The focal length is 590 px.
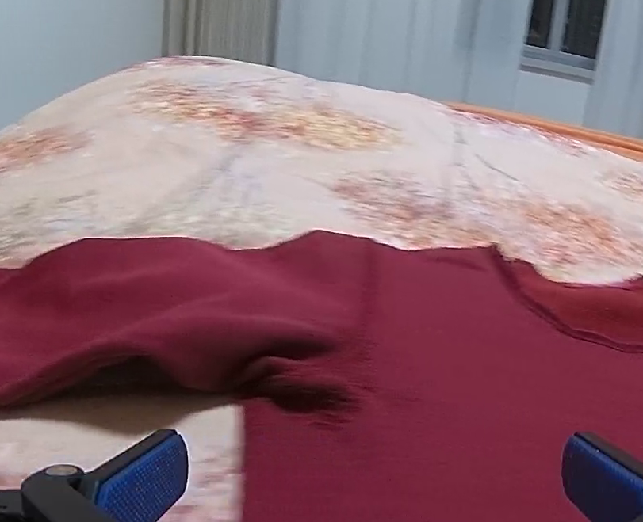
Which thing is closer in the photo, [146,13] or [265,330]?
[265,330]

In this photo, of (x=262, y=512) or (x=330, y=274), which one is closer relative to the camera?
(x=262, y=512)

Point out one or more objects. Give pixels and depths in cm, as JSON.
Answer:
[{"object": "dark red shirt", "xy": [448, 379], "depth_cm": 28.4}]

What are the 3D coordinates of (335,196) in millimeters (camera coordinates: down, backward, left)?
(-54, -486, -11)

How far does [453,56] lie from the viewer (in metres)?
2.51

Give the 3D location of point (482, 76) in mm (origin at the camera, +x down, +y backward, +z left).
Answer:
(-848, -2519, -718)

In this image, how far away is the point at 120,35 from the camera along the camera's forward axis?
7.342 ft

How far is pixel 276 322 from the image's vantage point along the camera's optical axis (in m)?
0.27

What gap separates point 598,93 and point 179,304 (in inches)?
104.12

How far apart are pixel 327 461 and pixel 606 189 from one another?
49.9cm

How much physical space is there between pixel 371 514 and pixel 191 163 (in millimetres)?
372

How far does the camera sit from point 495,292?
370mm

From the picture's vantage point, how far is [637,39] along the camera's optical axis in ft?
7.47

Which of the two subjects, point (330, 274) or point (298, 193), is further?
point (298, 193)

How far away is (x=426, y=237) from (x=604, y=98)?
2.43m

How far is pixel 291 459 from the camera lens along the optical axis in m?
0.23

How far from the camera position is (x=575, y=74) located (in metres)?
2.59

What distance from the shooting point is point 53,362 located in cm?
22.9
